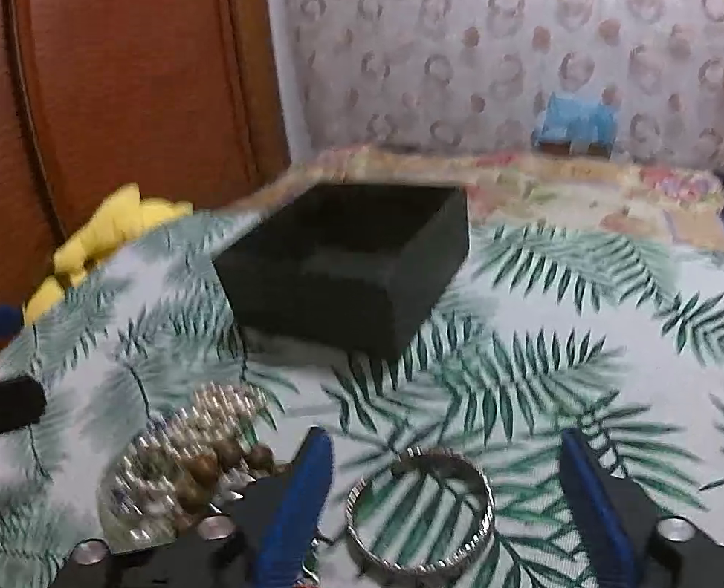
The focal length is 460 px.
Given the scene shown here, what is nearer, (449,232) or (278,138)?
(449,232)

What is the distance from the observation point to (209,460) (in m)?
0.184

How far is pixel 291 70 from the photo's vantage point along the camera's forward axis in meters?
2.253

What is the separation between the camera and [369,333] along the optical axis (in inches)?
9.87

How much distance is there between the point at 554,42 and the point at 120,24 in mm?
1688

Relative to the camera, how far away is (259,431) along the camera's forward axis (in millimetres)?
230

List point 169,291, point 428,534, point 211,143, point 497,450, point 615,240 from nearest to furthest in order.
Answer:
point 428,534, point 497,450, point 615,240, point 169,291, point 211,143

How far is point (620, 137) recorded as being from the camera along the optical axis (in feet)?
5.650

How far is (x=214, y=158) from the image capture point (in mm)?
1318

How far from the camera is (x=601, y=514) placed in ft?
0.240

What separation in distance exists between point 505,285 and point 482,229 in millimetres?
87

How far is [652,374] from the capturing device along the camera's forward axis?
0.203 metres

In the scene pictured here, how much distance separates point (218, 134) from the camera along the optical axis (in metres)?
1.313

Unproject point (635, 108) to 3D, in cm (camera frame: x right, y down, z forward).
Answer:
(115.1, -84.6, 162.7)

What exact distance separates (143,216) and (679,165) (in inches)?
79.89

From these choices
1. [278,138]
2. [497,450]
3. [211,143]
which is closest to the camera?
[497,450]

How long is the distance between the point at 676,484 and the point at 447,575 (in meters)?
0.105

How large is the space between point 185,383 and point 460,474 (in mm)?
182

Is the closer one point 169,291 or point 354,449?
point 354,449

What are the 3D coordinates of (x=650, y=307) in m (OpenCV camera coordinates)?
(0.179, 0.007, 0.247)

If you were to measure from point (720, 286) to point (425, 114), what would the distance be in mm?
2042

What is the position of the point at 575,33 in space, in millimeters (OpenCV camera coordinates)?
(864, -1165, 1601)

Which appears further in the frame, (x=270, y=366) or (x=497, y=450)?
(x=270, y=366)
